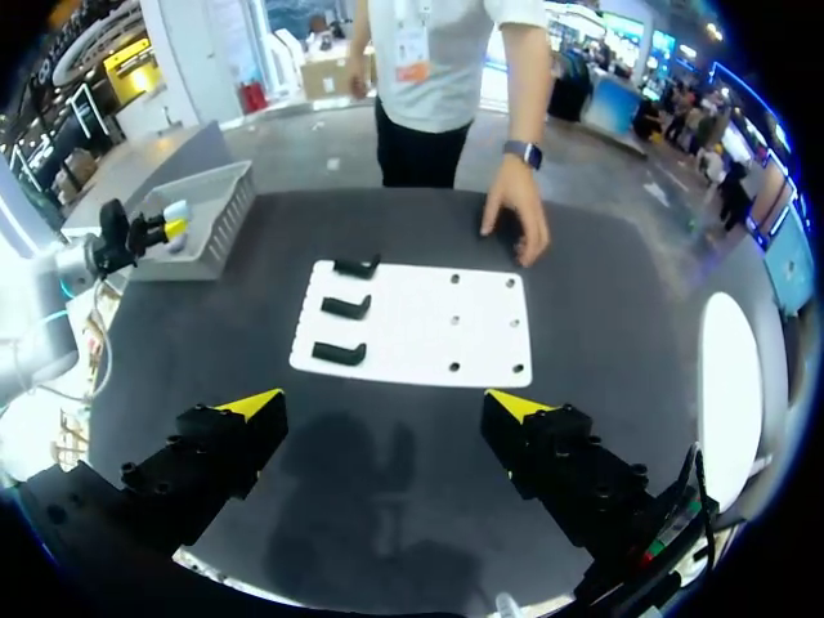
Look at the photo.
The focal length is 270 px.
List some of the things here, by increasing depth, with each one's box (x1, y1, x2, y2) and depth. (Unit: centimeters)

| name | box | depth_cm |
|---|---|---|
| black plastic hook | [312, 342, 367, 366] | 29.6 |
| black plastic hook | [321, 295, 372, 321] | 32.3 |
| smartwatch | [503, 140, 543, 170] | 32.9 |
| white perforated board | [290, 260, 532, 388] | 33.3 |
| black plastic hook | [333, 254, 381, 281] | 35.0 |
| gray plastic basket | [130, 161, 256, 281] | 48.8 |
| cardboard box | [301, 54, 376, 100] | 208.4 |
| red fire extinguisher | [248, 81, 267, 111] | 226.2 |

